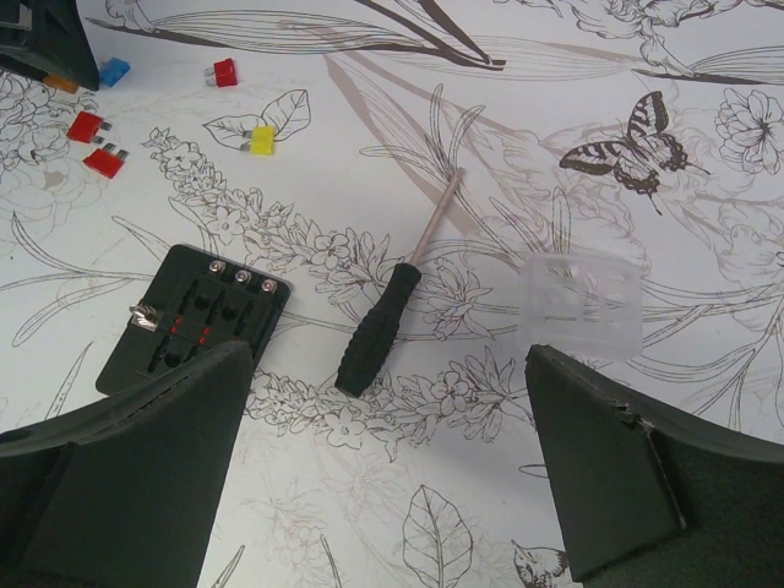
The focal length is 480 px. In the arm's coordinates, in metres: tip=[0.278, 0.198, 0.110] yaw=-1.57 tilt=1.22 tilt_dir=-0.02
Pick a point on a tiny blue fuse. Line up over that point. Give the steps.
Tiny blue fuse: pixel (115, 67)
Going straight down, the gripper lands at: (377, 400)
Gap right in the picture ≈ -0.167 m
Gap up in the picture ≈ 0.204 m
Picture right, in the arm's axes = (cos(yaw), sin(yaw)) = (cos(-1.57), sin(-1.57)) = (0.001, -1.000)
Picture up, in the arm's axes = (-sin(yaw), cos(yaw)) = (1.000, 0.001)
Move = gap right * picture right + gap up * picture up = -0.167 * (0.001, -1.000) + 0.204 * (1.000, 0.001) = (0.204, 0.167) m
New position = tip + move = (0.278, 0.198) + (0.204, 0.167) = (0.482, 0.365) m
Length of the move = sqrt(0.204^2 + 0.167^2) = 0.264 m
Lined up before moving (within 0.02 m)? 0.264 >= 0.02, so no
